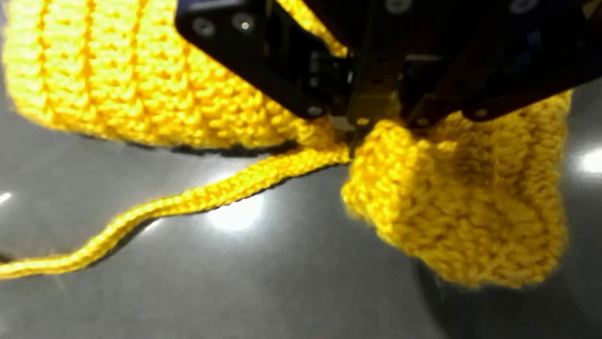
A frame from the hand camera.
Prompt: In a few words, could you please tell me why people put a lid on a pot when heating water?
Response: To make it boil faster

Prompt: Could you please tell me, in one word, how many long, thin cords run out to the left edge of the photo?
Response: One

Prompt: Distance from camera to the spot near <452, 211>: does it exceed 20cm?
Response: no

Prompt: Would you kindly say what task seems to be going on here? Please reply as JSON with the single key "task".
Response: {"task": "handling a yellow knitted or crocheted item"}

Prompt: Find the distance between the spot at pixel <196, 168> and the camera.
Response: 18cm

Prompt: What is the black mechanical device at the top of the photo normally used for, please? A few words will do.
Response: Gripping and moving objects

